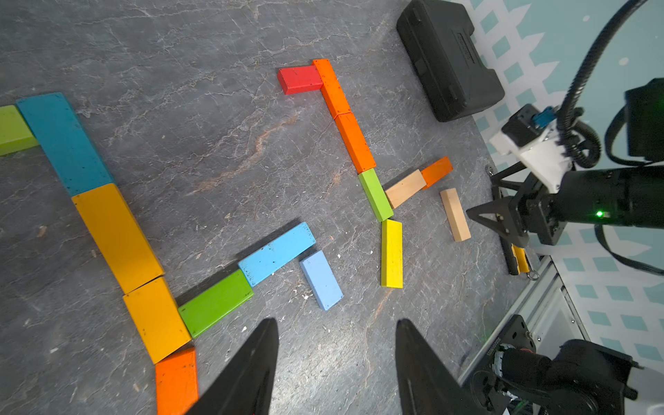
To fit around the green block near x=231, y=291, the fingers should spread 2.9 centimeters.
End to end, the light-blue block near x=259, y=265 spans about 8.4 centimeters.
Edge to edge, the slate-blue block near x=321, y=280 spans 3.0 centimeters.
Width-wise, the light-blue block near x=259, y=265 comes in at 2.8 centimeters.
